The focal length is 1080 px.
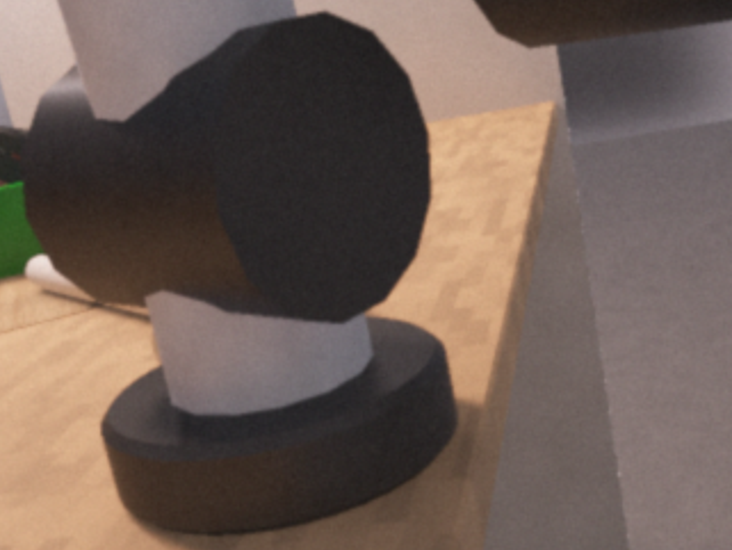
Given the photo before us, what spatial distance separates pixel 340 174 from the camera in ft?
1.22

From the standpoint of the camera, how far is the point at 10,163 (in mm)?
959

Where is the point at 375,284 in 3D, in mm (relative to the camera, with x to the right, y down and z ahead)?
(3, 3, 385)

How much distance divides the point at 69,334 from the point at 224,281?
14.55 inches

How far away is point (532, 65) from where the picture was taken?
1.32 metres

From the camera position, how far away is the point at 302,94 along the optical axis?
35.6 centimetres

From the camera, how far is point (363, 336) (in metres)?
0.41

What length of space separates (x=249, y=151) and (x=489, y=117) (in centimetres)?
98.4

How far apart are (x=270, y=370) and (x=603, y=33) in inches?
7.47

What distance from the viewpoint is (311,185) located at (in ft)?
1.18

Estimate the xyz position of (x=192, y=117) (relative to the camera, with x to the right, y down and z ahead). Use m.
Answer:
(-0.054, -0.049, 0.340)

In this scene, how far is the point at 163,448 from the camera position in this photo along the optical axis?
0.37 m

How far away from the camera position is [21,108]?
146.4cm

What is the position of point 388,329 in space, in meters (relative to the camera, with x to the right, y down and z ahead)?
(0.009, 0.023, 0.450)

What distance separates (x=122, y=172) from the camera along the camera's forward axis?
1.192 feet
